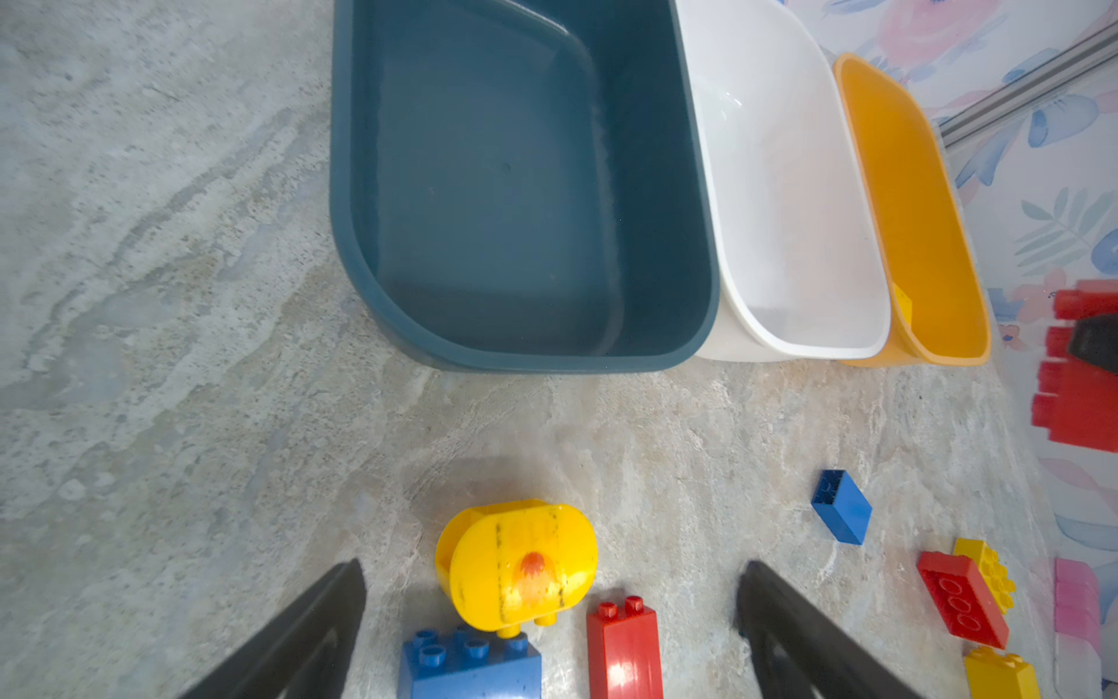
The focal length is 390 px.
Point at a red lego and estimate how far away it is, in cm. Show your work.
Position in the image: (623, 648)
Edge pixels: (588, 650), (659, 646)
Size in the image = √((659 - 588)² + (650 - 646)²) = 71 px
Physical size ≈ 3.5 cm
Depth = focal length · physical size / size in the image = 390 · 3.5 / 71 = 19.2 cm
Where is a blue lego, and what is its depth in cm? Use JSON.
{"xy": [469, 663], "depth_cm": 14.2}
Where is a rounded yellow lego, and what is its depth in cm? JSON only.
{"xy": [517, 563], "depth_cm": 15.3}
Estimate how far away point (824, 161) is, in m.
0.30
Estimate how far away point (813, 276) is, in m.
0.30
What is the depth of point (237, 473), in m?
0.15
